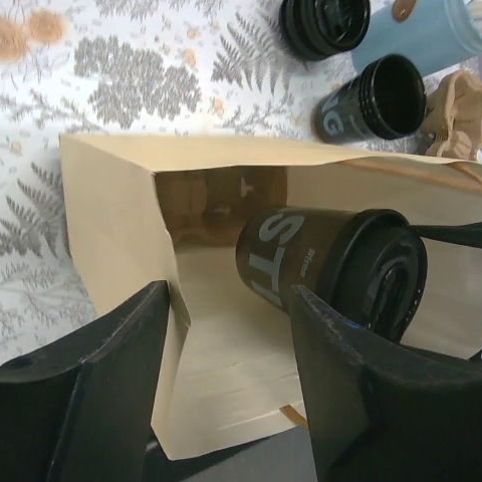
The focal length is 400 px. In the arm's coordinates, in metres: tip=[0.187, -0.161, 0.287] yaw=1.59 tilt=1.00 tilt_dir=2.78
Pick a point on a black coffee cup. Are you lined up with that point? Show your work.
Black coffee cup: pixel (320, 29)
Spot straight below the gripper: (90, 267)
Gap right in the picture ~ 0.219 m
Gap up in the picture ~ 0.256 m
Picture right, in the arm's axes = (cos(yaw), sin(yaw)) = (cos(1.59), sin(1.59)) = (-0.019, 1.000)
Picture up, in the arm's axes = (-sin(yaw), cos(yaw)) = (-1.000, -0.019)
Move = gap right * picture right + gap up * picture up = 0.219 * (-0.019, 1.000) + 0.256 * (-1.000, -0.019) = (-0.260, 0.214) m
Goal = tip + move = (0.187, -0.161) + (-0.260, 0.214) = (-0.073, 0.053) m
Distance to move = sqrt((-0.260)**2 + 0.214**2) = 0.337 m
Lined up (within 0.02 m)? 0.337 >= 0.02, so no
